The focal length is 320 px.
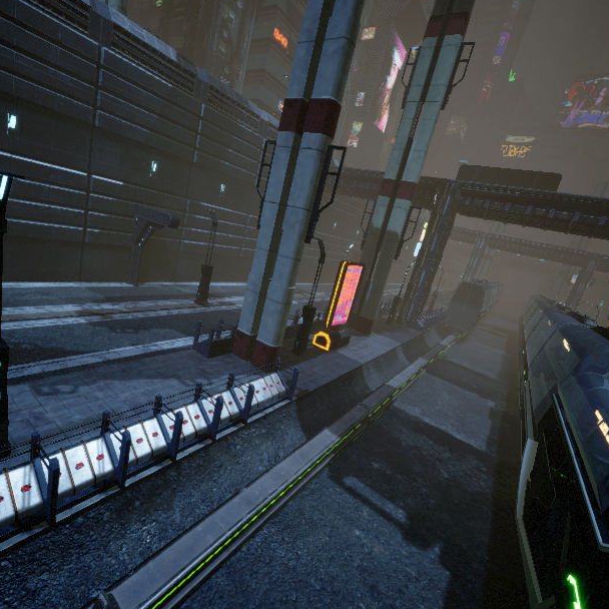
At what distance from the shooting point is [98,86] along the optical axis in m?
15.9

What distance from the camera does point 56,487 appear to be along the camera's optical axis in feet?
17.5

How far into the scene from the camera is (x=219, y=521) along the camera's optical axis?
6.75m

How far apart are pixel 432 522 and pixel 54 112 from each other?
22.4m

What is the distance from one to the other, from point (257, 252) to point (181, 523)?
910 centimetres

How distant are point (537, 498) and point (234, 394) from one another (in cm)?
799

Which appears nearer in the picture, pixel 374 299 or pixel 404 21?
pixel 374 299

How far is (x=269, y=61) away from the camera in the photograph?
115 feet

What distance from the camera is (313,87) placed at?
11.5 meters

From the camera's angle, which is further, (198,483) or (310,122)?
(310,122)

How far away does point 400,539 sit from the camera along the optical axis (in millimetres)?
8343

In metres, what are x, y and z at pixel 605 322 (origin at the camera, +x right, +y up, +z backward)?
(69.76, -4.07, -75.64)

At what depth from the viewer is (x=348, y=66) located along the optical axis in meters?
10.7

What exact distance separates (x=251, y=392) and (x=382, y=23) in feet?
226

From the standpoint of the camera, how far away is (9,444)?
6495mm

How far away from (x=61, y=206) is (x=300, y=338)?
13904 mm

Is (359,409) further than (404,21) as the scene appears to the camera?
No

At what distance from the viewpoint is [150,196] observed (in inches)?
771

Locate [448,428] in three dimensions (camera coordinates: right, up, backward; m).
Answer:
(6.54, -5.65, -14.73)

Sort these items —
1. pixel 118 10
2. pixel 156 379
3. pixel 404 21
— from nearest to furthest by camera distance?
pixel 156 379, pixel 118 10, pixel 404 21

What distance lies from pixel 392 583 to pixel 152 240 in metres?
20.7

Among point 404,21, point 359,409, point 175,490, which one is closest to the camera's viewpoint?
point 175,490

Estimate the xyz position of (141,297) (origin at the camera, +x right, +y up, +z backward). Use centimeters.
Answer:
(-931, 37, -1811)
